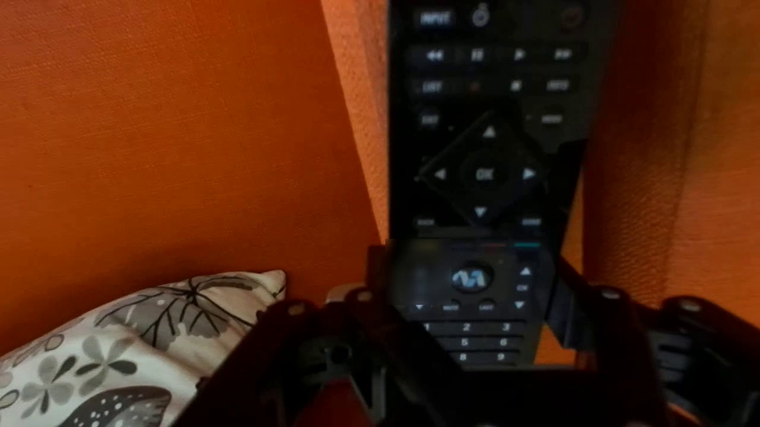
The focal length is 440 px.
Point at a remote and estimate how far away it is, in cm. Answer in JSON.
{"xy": [497, 61], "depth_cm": 11.3}
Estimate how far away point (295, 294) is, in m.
0.44
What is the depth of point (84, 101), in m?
0.33
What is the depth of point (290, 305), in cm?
11.5
